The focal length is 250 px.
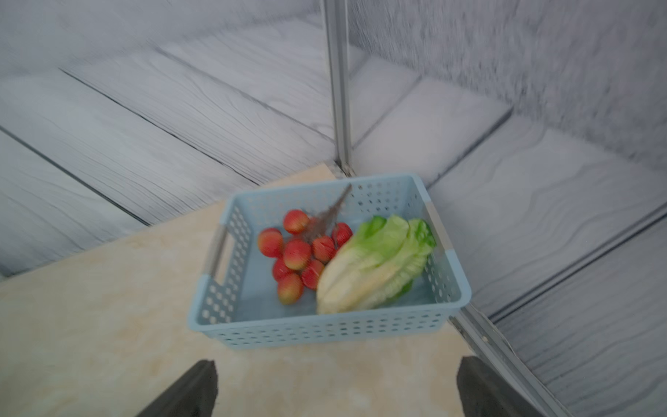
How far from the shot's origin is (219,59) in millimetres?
407

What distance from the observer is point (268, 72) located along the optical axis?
43.9cm

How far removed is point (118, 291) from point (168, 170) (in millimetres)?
202

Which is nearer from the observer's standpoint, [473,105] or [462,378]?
[462,378]

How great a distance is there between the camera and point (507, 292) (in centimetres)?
29.7

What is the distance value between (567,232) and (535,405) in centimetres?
16.9

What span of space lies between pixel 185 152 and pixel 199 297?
0.960ft

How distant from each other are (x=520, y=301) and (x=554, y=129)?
0.179 meters

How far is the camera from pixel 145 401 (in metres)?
0.272

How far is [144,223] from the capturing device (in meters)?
0.469

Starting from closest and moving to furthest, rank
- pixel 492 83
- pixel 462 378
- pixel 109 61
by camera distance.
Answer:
pixel 462 378
pixel 492 83
pixel 109 61

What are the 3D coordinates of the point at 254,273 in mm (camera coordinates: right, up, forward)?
(-121, -94, 372)

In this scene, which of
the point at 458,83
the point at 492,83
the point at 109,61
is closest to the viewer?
the point at 492,83

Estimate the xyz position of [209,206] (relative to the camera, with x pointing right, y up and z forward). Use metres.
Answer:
(-0.255, 0.003, 0.506)

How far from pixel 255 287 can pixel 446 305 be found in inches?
10.02

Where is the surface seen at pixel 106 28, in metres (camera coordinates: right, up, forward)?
(-0.304, 0.225, 0.345)

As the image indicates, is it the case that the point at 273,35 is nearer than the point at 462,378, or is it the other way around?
the point at 462,378

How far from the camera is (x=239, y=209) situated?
375 mm

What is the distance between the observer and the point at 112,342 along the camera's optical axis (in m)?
0.325

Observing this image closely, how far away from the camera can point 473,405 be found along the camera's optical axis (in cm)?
7.8

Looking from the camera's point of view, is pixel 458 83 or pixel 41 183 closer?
pixel 458 83

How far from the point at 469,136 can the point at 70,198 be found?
617 millimetres

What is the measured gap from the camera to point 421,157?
1.361 feet
